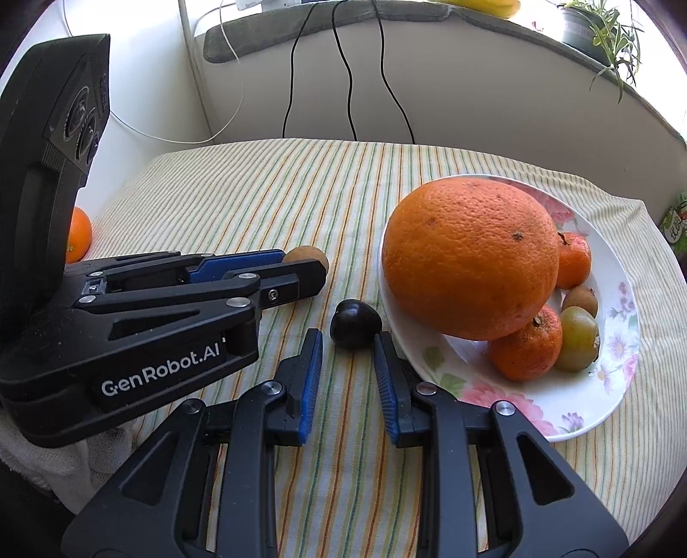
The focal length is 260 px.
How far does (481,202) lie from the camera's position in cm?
7.4

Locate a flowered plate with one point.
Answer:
[571,412]

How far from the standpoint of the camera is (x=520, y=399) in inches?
3.29

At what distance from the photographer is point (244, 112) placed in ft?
1.289

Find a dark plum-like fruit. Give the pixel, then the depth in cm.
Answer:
(355, 323), 11.8 cm

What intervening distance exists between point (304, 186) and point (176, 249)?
12.1 centimetres

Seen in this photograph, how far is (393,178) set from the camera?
0.220m

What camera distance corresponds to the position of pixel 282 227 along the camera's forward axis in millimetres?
187

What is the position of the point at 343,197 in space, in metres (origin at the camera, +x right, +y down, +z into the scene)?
(-0.002, -0.058, 0.203)

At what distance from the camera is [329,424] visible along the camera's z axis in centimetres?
10.3

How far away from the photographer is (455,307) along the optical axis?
0.076 m

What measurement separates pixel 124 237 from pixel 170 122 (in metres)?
0.281

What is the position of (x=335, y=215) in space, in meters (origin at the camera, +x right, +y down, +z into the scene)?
(-0.007, -0.041, 0.193)

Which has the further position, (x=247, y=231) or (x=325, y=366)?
(x=247, y=231)

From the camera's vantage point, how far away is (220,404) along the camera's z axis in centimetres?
7.1

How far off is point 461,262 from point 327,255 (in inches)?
4.25

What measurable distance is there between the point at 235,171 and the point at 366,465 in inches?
10.67

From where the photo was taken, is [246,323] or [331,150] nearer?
[246,323]
